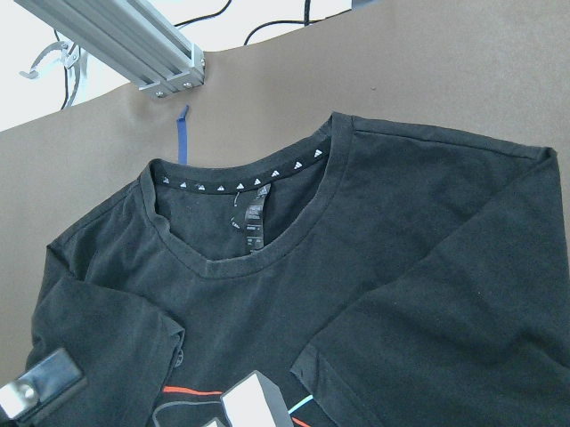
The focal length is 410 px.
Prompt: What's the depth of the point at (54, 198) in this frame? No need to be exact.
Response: About 45 centimetres.

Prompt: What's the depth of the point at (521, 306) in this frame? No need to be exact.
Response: About 25 centimetres.

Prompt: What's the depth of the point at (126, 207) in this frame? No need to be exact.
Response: About 40 centimetres.

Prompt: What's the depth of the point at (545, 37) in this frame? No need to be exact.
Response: About 29 centimetres.

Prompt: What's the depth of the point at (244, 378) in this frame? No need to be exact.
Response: About 32 centimetres.

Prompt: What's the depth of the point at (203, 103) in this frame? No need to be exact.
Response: About 40 centimetres.

